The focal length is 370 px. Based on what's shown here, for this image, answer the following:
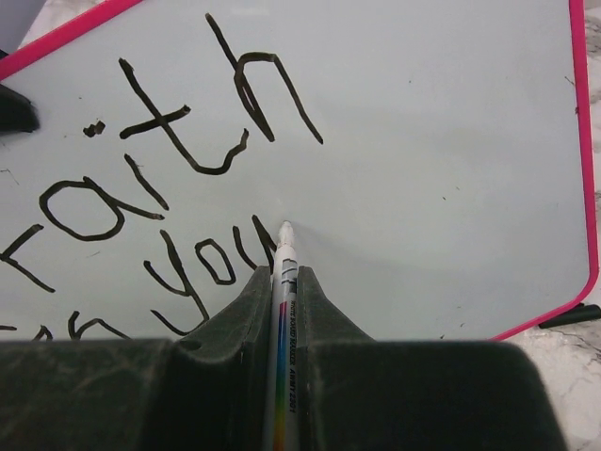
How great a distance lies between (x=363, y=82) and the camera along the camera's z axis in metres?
0.17

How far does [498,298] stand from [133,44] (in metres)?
0.25

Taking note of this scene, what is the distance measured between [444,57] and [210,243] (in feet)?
0.48

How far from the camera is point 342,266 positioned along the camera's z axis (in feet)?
0.70

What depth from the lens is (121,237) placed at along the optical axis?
18.6 cm

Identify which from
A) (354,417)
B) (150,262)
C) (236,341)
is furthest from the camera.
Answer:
(150,262)

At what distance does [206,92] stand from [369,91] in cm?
7.4

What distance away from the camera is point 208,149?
0.17 metres

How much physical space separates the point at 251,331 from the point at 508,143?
0.582 feet

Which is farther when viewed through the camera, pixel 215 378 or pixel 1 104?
pixel 1 104

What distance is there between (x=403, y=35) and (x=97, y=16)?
127 mm

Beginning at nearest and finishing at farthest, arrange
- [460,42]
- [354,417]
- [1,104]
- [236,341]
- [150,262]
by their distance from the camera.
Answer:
[354,417] < [236,341] < [1,104] < [460,42] < [150,262]

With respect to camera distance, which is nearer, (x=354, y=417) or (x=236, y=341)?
(x=354, y=417)

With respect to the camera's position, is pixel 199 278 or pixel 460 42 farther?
pixel 199 278

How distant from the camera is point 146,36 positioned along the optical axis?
15.0cm

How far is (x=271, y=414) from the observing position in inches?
3.56

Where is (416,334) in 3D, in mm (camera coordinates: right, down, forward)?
(77, 73, 244)

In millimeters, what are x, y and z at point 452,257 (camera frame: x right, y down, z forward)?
(92, 19, 221)

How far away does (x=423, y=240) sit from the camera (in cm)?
21.3

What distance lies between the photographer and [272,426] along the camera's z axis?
8.7cm

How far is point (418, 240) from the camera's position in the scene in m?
0.21

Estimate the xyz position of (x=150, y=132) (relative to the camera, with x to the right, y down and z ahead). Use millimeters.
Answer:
(-68, -42, 166)

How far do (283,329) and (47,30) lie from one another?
0.63 meters
